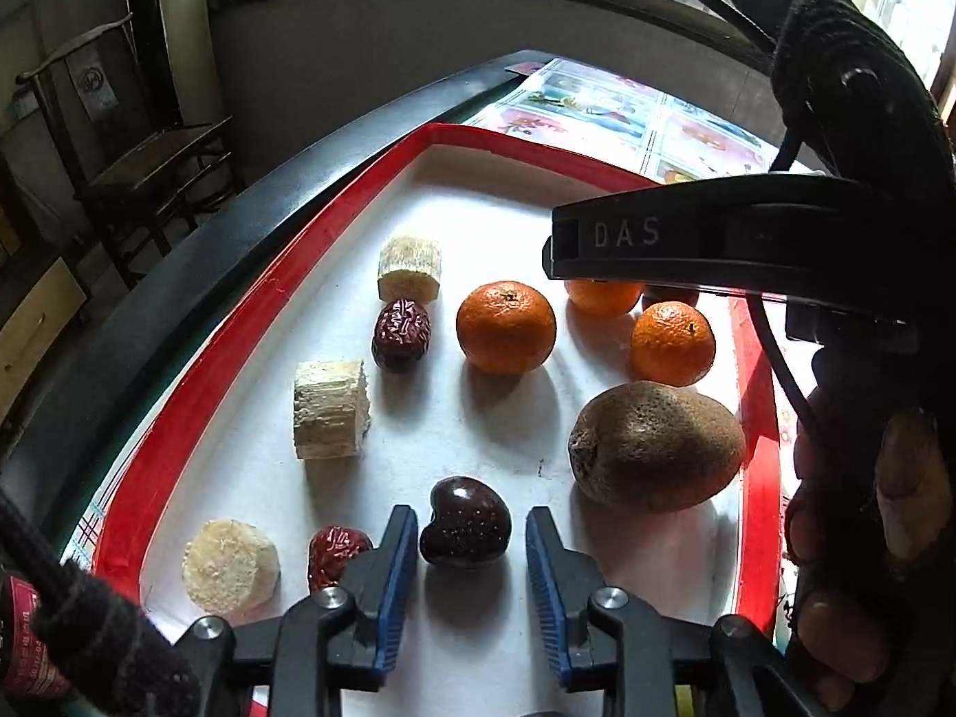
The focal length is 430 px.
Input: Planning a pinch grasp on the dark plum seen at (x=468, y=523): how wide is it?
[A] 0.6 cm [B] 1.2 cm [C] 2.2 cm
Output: C
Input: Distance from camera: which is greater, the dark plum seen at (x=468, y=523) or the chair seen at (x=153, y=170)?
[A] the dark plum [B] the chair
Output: B
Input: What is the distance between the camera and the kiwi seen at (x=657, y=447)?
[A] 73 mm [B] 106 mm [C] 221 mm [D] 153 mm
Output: B
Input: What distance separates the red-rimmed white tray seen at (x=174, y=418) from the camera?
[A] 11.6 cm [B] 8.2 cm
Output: A
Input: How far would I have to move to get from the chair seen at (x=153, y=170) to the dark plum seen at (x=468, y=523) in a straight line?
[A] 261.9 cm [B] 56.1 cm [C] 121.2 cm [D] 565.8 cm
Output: C
